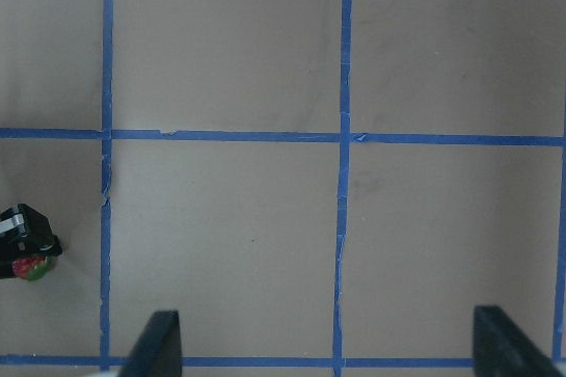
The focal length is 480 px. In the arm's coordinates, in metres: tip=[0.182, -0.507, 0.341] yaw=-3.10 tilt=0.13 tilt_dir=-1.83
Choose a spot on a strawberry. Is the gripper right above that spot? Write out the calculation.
Strawberry: pixel (30, 269)
Where the gripper would land: (290, 208)
Error right in the image ~ -0.256 m
Error up in the image ~ -0.051 m
Image right, in the arm's axes = (cos(yaw), sin(yaw)) = (cos(-3.10), sin(-3.10)) = (-0.999, -0.042)
Image up, in the arm's axes = (-sin(yaw), cos(yaw)) = (0.042, -0.999)
Move = error right * image right + error up * image up = -0.256 * (-0.999, -0.042) + (-0.051) * (0.042, -0.999) = (0.254, 0.062) m
New position = tip + move = (0.182, -0.507) + (0.254, 0.062) = (0.436, -0.445) m
Length of the move = sqrt(0.254**2 + 0.062**2) = 0.261 m
Lined up (within 0.02 m)? 0.261 >= 0.02, so no
